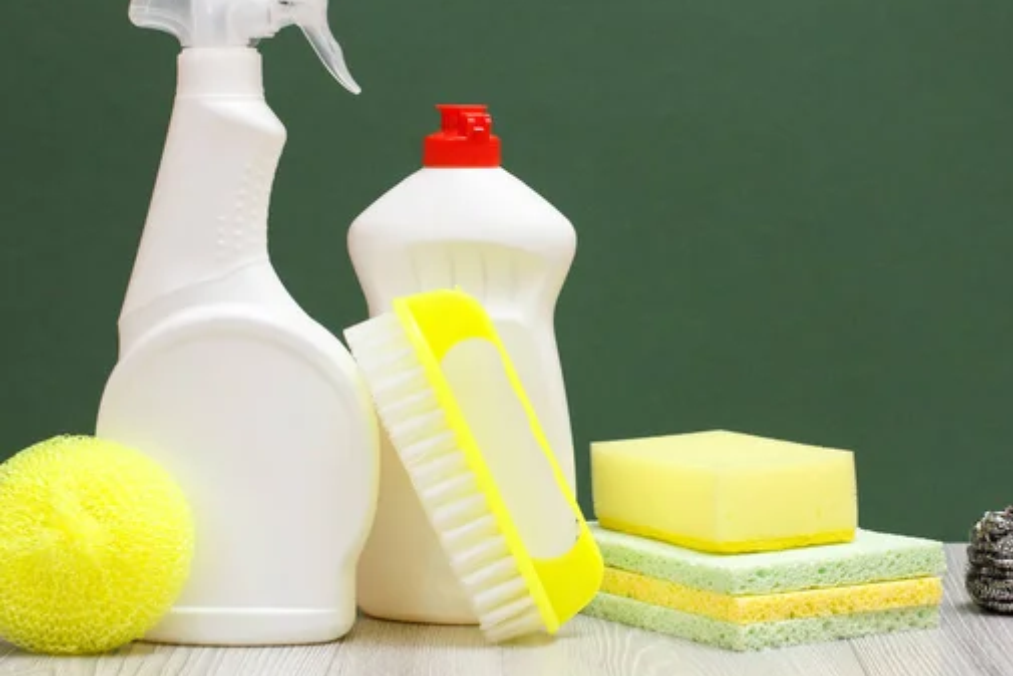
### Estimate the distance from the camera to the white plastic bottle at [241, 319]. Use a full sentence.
The range from the camera to the white plastic bottle at [241, 319] is 1118 millimetres.

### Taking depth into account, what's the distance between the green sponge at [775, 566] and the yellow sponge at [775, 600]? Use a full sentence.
Between the green sponge at [775, 566] and the yellow sponge at [775, 600], the distance is 13 millimetres.

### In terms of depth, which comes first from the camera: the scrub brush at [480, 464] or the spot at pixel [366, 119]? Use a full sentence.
In the depth comparison of the scrub brush at [480, 464] and the spot at pixel [366, 119], the closer one is the scrub brush at [480, 464].

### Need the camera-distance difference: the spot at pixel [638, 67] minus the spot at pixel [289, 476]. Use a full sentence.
Compared with the spot at pixel [289, 476], the spot at pixel [638, 67] is farther from the lens by 246 millimetres.

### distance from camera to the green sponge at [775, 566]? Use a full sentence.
In camera coordinates, the green sponge at [775, 566] has a depth of 1118 millimetres.

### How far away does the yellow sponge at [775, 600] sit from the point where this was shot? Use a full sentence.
The camera's distance to the yellow sponge at [775, 600] comes out to 1119 millimetres.

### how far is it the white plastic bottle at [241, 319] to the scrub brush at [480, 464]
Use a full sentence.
Taking depth into account, the white plastic bottle at [241, 319] and the scrub brush at [480, 464] are 108 millimetres apart.

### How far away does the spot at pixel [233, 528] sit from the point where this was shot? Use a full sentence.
The spot at pixel [233, 528] lies at roughly 1117 millimetres from the camera.

